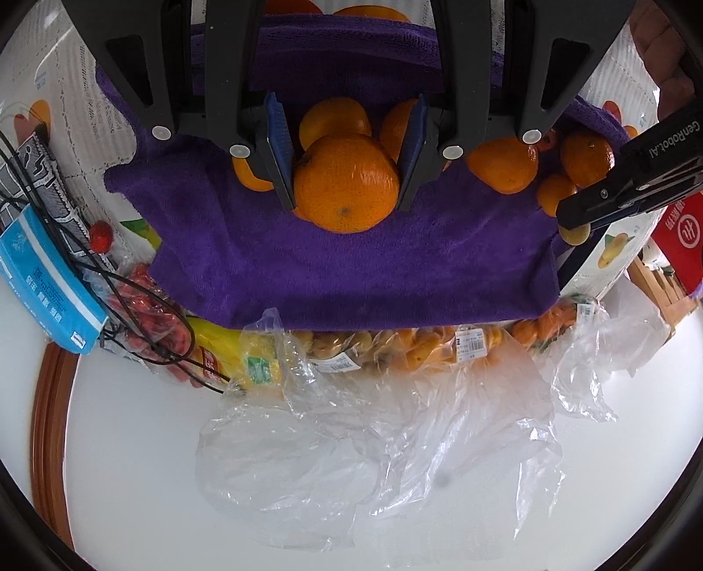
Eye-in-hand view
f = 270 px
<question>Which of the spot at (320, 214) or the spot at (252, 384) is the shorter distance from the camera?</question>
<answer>the spot at (320, 214)</answer>
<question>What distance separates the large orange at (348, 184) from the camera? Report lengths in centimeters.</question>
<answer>about 9.1 cm</answer>
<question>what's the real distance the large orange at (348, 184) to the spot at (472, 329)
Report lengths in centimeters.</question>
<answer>about 27.6 cm</answer>
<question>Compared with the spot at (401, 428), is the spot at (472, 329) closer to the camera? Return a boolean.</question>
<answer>false</answer>
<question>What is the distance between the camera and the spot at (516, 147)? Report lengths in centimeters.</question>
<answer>about 10.5 cm</answer>
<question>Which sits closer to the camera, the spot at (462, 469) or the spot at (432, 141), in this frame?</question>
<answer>the spot at (432, 141)</answer>
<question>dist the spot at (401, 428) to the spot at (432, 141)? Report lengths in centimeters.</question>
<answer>about 22.2 cm</answer>
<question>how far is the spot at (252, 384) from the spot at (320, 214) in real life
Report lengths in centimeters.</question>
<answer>about 21.4 cm</answer>
